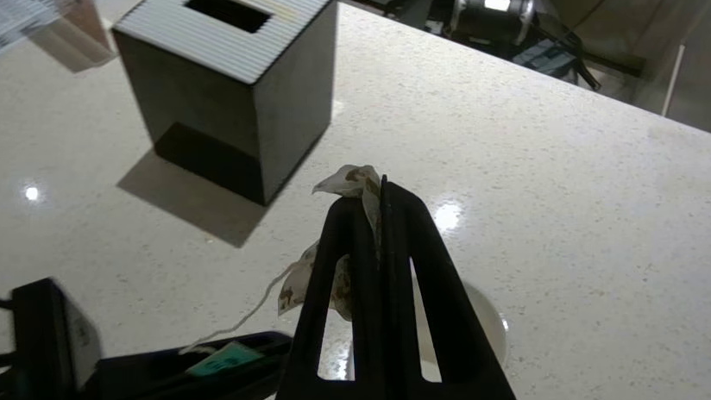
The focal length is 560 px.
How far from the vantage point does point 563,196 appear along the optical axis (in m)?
0.549

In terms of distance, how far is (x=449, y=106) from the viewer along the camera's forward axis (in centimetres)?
61.4

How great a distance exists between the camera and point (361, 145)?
0.577m

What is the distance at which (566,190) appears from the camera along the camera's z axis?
55.3 centimetres

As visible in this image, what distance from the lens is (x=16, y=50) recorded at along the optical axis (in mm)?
631

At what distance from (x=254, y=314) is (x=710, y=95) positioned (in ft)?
2.874

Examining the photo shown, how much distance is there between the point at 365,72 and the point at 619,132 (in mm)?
281

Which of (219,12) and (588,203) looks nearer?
(219,12)

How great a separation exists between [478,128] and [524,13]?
86.3cm

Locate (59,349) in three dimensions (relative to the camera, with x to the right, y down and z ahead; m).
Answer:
(-0.100, 0.051, 0.180)

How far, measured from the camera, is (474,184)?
55.3 cm

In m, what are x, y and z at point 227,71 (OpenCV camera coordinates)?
(-0.096, -0.096, 0.413)

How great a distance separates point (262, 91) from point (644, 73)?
5.402 ft

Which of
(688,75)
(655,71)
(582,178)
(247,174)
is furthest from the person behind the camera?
(655,71)

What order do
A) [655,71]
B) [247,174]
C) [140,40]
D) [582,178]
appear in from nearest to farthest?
[140,40] → [247,174] → [582,178] → [655,71]

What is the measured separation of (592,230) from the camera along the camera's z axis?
527 millimetres

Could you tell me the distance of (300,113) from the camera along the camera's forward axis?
19.90 inches

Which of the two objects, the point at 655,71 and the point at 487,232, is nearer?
the point at 487,232

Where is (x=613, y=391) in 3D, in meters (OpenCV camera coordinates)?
(0.204, 0.152, 0.439)

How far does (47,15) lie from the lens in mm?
676

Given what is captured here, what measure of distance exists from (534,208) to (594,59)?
5.161 ft

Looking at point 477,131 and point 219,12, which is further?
point 477,131

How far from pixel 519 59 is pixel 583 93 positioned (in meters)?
0.891
